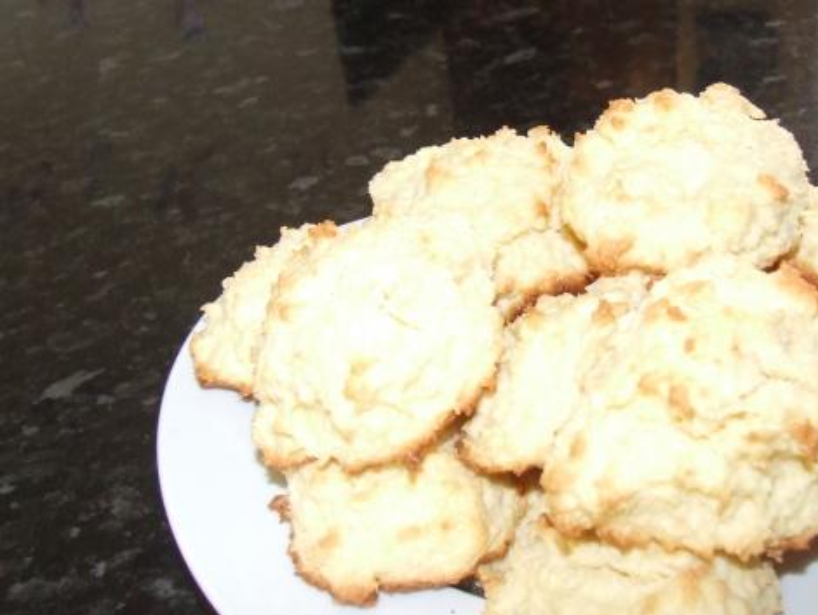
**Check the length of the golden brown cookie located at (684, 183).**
0.065 m

